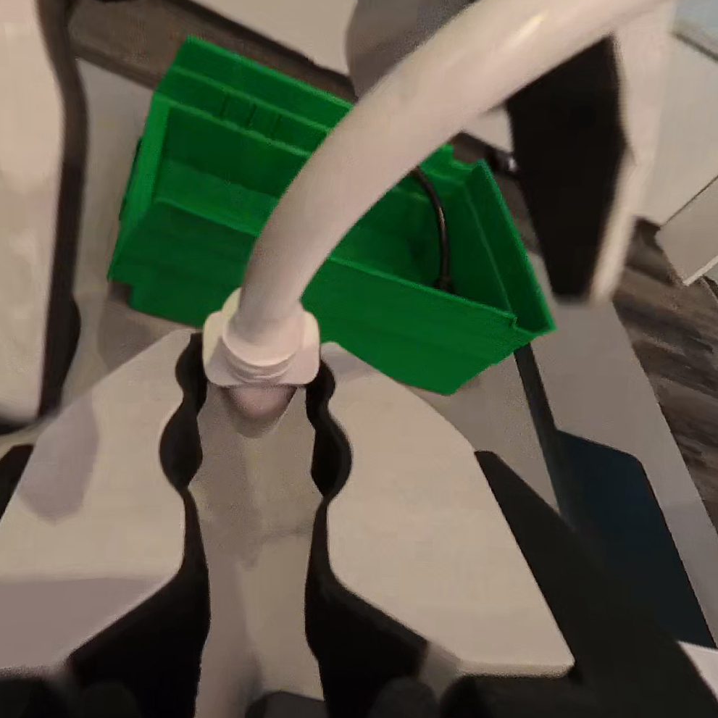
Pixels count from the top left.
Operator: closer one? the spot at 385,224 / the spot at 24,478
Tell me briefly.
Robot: Looks like the spot at 24,478.
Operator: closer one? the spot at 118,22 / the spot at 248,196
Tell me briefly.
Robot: Looks like the spot at 248,196.
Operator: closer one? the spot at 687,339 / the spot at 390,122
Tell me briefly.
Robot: Looks like the spot at 390,122.
